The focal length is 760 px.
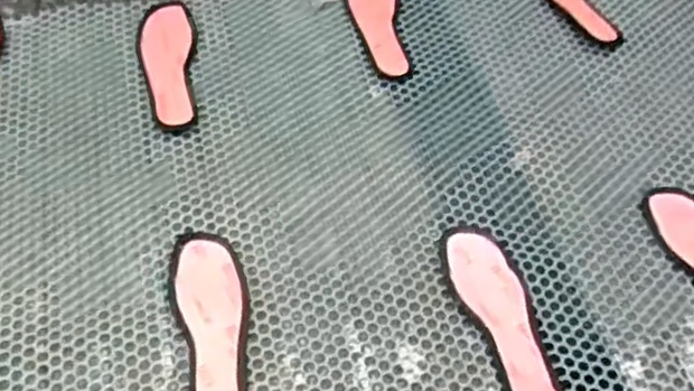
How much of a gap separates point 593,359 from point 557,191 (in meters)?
0.217

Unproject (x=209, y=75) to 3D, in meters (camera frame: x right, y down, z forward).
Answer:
(-0.187, -0.163, 1.024)

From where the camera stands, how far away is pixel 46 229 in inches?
34.66

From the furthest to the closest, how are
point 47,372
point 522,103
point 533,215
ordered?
point 522,103 → point 533,215 → point 47,372

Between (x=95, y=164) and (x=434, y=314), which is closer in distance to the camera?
(x=434, y=314)

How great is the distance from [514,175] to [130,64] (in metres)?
0.534

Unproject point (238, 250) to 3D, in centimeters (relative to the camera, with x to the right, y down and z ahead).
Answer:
(-12.6, 6.4, 87.4)

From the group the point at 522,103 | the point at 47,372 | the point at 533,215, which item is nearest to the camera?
the point at 47,372

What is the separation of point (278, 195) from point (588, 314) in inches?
14.94

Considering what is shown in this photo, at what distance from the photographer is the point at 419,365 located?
803mm

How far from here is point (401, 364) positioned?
0.803m

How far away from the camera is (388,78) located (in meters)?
1.042

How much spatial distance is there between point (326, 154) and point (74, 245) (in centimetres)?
32.3

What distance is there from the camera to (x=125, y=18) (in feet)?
3.551

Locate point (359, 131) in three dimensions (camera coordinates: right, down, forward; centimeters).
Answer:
(1.6, -8.2, 98.1)

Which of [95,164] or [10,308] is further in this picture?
[95,164]

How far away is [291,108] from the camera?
3.280 ft

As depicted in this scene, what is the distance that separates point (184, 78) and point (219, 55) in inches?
2.67

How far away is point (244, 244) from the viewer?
2.881 feet

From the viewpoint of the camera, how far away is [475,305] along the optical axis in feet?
2.750

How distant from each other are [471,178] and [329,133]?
0.189 m

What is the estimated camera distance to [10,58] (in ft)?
3.366

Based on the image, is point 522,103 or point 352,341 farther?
point 522,103
